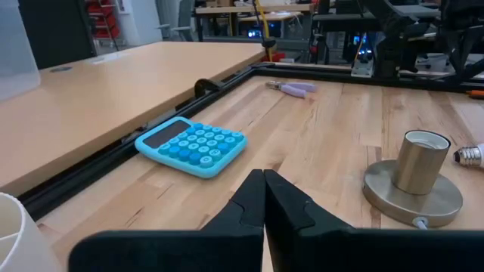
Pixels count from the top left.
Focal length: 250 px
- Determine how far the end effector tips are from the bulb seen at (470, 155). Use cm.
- 36.1 cm
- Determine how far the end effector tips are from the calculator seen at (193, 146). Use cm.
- 26.4 cm
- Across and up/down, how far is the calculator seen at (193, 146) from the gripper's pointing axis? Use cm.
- left by 8.4 cm / down by 7.9 cm
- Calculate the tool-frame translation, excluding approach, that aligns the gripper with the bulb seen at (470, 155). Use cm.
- right by 29.0 cm / down by 7.6 cm
